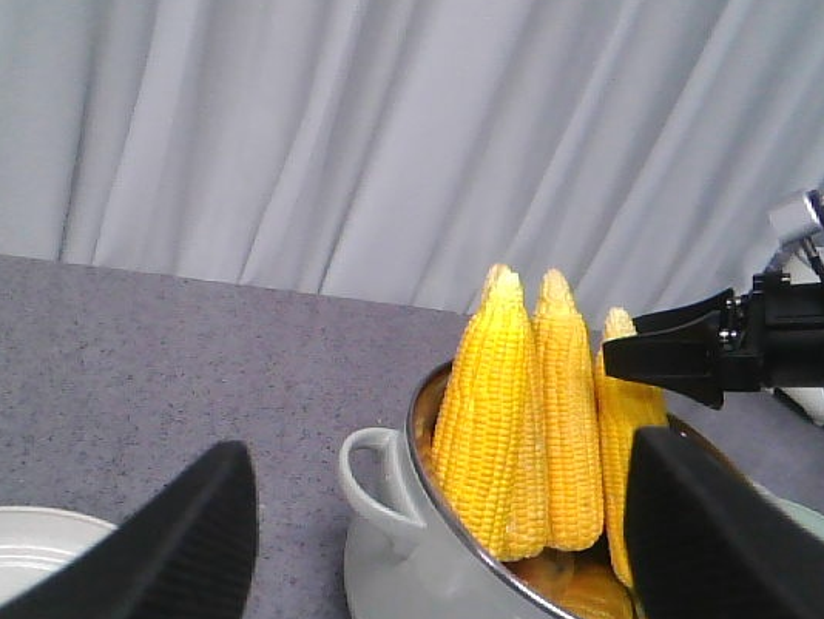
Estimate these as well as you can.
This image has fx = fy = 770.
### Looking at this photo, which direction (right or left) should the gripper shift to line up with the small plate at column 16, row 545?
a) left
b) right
a)

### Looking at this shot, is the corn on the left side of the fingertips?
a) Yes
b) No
b)

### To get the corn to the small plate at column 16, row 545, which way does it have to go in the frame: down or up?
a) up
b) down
b)

